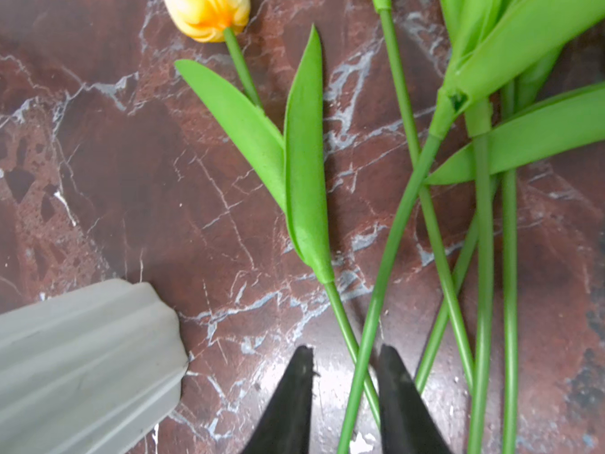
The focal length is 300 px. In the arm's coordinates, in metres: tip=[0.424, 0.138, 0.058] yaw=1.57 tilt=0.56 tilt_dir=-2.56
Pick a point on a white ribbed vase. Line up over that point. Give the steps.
White ribbed vase: at (59, 376)
Going straight down, the gripper lands at: (361, 320)
Error right in the image ≈ -0.113 m
Error up in the image ≈ -0.020 m
Image right, in the arm's axes = (cos(yaw), sin(yaw)) = (cos(1.57), sin(1.57)) = (0.001, 1.000)
Image up, in the arm's axes = (-sin(yaw), cos(yaw)) = (-1.000, 0.001)
Move = error right × image right + error up × image up = -0.113 × (0.001, 1.000) + (-0.020) × (-1.000, 0.001) = (0.020, -0.113) m
Goal = tip + move = (0.424, 0.138) + (0.020, -0.113) = (0.444, 0.025) m
Distance to move = √(0.020² + (-0.113)²) = 0.115 m
Lined up before the move (within 0.02 m)? 0.115 ≥ 0.02, so no
